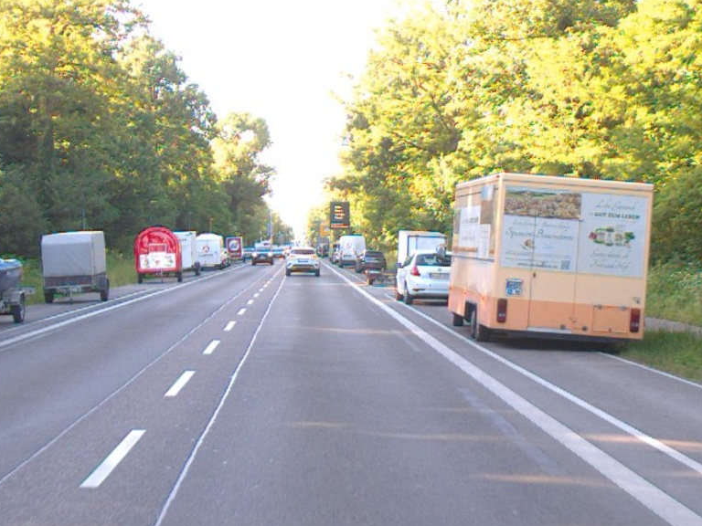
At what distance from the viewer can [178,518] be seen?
27.4 ft

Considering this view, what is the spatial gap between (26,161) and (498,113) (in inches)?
1144

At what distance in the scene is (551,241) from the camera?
77.8 feet

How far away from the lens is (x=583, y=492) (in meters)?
9.34

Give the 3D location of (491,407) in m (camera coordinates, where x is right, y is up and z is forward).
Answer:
(1.36, -1.34, 14.38)

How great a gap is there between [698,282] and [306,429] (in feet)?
80.2

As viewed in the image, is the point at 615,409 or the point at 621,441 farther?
the point at 615,409

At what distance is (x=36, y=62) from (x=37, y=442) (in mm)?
64079

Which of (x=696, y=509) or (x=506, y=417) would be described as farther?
(x=506, y=417)

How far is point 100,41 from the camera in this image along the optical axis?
253 ft

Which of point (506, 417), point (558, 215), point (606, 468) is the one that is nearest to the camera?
point (606, 468)

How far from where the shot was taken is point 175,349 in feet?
72.5

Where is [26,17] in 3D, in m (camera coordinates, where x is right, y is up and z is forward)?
(-16.15, 11.64, 73.04)

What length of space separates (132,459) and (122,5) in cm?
6241

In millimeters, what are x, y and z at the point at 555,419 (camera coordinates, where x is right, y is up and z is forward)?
(1862, -1361, 13478)

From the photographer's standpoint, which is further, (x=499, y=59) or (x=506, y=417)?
(x=499, y=59)

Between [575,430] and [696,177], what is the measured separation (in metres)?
27.0

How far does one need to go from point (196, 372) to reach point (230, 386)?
6.03 ft

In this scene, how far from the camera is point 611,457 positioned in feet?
36.2

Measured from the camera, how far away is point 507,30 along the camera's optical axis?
6248cm

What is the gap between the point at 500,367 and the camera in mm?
19435

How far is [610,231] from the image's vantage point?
78.0 ft

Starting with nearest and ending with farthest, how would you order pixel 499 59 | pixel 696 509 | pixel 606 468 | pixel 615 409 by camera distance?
pixel 696 509, pixel 606 468, pixel 615 409, pixel 499 59
